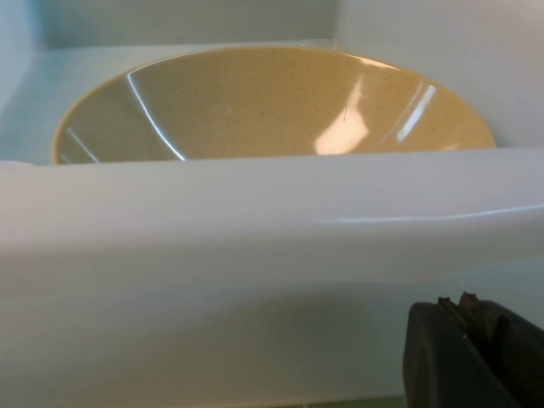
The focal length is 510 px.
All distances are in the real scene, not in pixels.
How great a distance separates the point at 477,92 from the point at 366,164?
21.1cm

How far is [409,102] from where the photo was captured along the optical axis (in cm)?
32.6

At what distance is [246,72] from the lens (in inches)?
13.95

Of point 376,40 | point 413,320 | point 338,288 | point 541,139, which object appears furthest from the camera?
point 376,40

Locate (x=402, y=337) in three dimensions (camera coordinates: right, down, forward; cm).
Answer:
(4.9, 5.0, 19.3)

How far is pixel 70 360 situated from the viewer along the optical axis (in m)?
0.178

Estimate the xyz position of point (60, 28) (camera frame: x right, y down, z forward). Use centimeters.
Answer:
(-23.1, -19.1, 55.7)

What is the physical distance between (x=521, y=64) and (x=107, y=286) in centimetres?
25.0

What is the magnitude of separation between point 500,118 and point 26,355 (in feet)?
0.885

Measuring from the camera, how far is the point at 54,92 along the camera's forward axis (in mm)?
487

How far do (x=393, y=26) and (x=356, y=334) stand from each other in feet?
1.081

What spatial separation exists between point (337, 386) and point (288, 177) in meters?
0.119

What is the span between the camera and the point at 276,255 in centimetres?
13.3

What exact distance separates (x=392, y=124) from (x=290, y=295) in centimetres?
20.7

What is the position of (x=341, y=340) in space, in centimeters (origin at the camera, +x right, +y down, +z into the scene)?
(2.6, 5.0, 18.9)

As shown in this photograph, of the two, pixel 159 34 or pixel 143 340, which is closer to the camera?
pixel 143 340

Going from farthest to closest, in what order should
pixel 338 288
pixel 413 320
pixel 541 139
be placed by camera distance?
pixel 541 139 → pixel 338 288 → pixel 413 320

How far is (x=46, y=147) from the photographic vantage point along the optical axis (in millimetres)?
411

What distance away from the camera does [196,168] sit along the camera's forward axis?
0.140 metres

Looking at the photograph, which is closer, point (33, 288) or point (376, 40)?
point (33, 288)

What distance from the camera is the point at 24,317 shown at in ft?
0.504

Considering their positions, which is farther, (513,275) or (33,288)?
(513,275)

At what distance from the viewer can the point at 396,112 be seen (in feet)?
1.088
